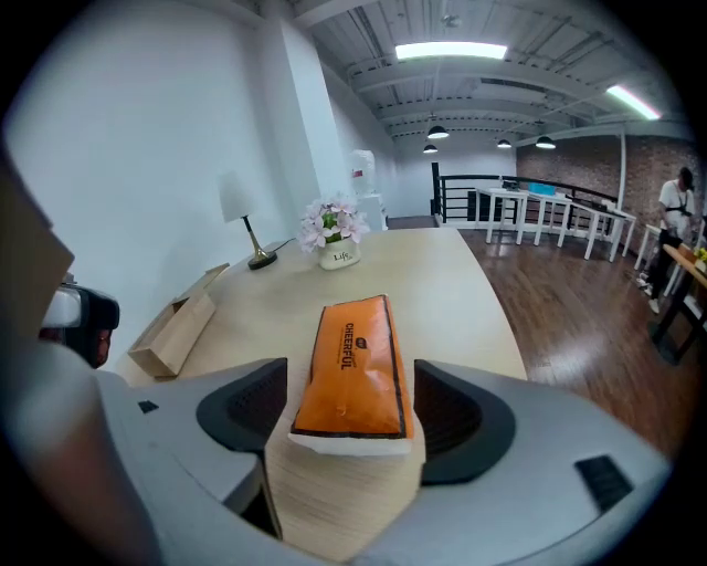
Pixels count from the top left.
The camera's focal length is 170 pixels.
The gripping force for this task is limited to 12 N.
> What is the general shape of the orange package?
Roughly rectangular
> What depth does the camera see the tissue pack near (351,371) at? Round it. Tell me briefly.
It's 12 cm away.
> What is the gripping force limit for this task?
12 N
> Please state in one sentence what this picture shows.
The picture shows a wide-angle view from a gripper whose two jaws are positioned on either side of an orange package above a light wooden table in a large indoor room.
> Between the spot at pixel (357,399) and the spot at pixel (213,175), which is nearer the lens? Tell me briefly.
The spot at pixel (357,399).
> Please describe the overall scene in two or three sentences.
A gripper with grey and black jaws is positioned around an orange package over a light-coloured table, which also holds a lamp, a flower arrangement in a white pot and an open wooden box. Beyond the table is a spacious room with a dark wooden floor, white tables, a black railing and a brick wall. A person in a white top stands at the right, and bright lights hang from the ceiling.
